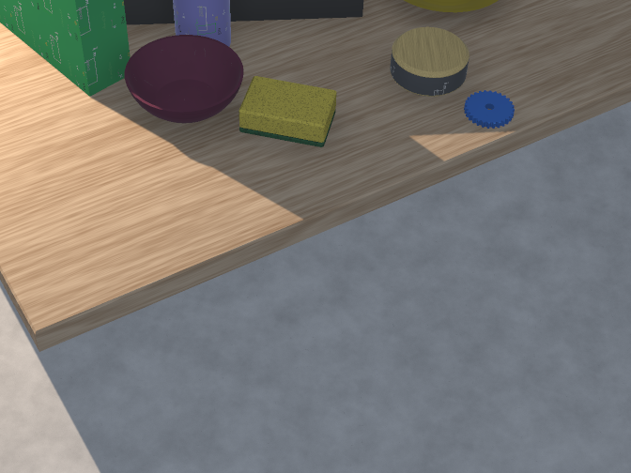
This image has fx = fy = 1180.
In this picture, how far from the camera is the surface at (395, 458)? 1.7 metres
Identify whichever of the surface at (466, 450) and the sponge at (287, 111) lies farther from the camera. the surface at (466, 450)
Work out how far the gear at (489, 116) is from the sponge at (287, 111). 0.2 metres
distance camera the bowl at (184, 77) 1.3 metres
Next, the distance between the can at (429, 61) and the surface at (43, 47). 0.4 metres
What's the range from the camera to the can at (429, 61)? 1.3 metres
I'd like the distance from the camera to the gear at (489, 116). 1.3 metres
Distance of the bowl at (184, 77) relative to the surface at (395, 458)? 0.7 metres
